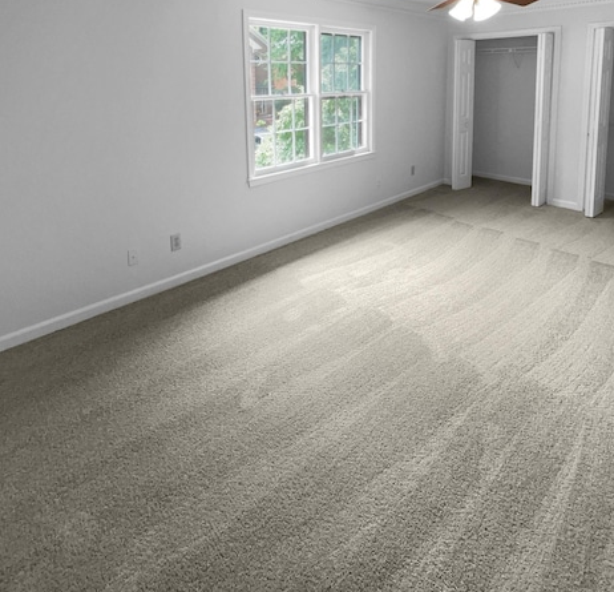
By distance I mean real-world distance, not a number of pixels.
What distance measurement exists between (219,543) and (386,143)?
18.8 ft

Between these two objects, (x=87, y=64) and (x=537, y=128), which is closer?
(x=87, y=64)

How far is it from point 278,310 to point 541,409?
2.00 metres

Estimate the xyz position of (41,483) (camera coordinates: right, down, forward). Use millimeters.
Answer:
(-1151, 813, 2709)

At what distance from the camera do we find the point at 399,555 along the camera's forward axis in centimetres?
226

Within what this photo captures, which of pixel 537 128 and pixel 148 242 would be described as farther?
pixel 537 128

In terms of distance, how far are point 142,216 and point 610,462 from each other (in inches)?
137

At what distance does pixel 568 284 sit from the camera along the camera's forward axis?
15.9ft

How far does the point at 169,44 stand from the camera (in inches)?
179

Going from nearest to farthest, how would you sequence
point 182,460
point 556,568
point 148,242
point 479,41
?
point 556,568 → point 182,460 → point 148,242 → point 479,41

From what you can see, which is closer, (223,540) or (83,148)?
(223,540)

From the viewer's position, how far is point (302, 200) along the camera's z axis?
6136 millimetres

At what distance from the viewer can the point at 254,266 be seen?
544cm

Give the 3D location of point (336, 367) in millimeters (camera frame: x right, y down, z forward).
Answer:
(179, 426, 3657)

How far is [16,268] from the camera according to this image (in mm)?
3923

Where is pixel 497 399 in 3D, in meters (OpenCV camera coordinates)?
(1.02, 0.55, 3.27)

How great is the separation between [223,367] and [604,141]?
527 centimetres

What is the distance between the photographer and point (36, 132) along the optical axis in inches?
152

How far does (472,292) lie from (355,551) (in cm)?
286

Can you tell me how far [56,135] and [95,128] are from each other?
0.96 ft

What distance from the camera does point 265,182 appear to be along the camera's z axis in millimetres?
5629

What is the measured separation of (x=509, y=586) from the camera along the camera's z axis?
6.93 ft

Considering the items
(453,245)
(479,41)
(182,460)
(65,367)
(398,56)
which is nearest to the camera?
(182,460)
